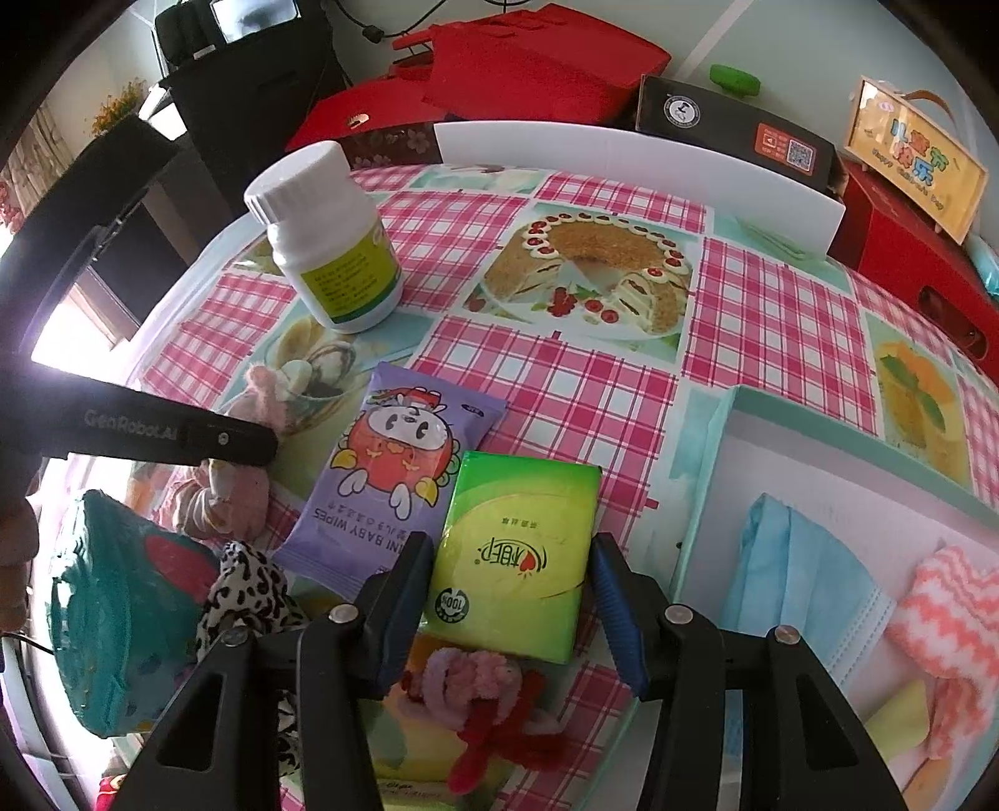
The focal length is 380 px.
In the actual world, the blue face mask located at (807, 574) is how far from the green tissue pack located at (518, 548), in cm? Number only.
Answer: 9.5
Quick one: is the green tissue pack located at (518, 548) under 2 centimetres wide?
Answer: nope
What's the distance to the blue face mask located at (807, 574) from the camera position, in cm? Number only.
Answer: 8.9
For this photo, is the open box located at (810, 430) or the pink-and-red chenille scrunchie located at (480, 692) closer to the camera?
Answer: pink-and-red chenille scrunchie
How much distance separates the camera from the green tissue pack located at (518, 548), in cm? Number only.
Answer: 11.0
